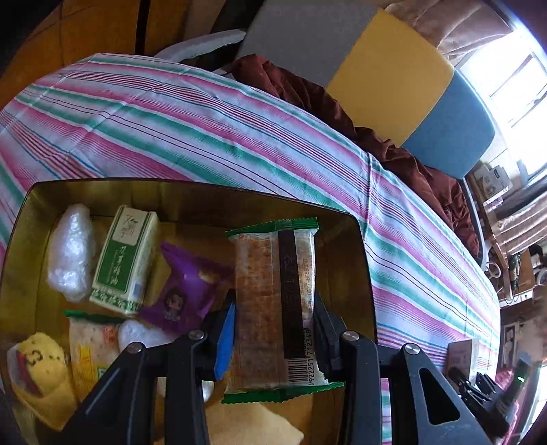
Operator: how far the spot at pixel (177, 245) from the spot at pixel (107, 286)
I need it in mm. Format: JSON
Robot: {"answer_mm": 66}
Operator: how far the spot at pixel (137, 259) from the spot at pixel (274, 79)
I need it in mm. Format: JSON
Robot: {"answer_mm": 391}
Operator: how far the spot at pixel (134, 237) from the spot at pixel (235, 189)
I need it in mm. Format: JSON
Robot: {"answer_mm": 74}
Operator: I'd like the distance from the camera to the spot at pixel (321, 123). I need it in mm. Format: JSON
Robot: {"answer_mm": 292}
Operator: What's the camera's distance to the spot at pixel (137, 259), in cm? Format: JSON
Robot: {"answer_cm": 11.3}
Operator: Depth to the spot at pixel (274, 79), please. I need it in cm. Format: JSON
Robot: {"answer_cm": 31.9}
